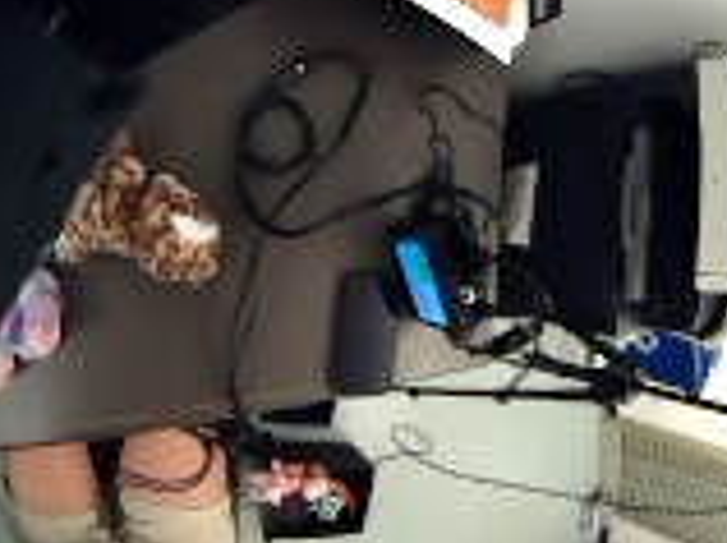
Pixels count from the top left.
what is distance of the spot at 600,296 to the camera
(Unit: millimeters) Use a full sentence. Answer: Looking through the camera, the spot at 600,296 is about 603 millimeters away.
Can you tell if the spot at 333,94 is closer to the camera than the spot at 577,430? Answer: Yes
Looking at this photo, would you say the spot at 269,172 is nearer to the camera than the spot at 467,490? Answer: Yes
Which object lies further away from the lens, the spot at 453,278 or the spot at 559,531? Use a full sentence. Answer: In this photo, of the spot at 453,278 and the spot at 559,531, the more distant one is the spot at 559,531.
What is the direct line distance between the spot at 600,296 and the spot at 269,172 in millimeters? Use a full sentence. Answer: The actual distance between the spot at 600,296 and the spot at 269,172 is close to 643 millimeters.
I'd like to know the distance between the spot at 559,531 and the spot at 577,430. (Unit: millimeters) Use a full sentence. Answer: A string stretched from the spot at 559,531 to the spot at 577,430 would measure 790 millimeters.
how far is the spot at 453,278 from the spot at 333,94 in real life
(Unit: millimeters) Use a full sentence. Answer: The distance from the spot at 333,94 to the spot at 453,278 is 258 millimeters.
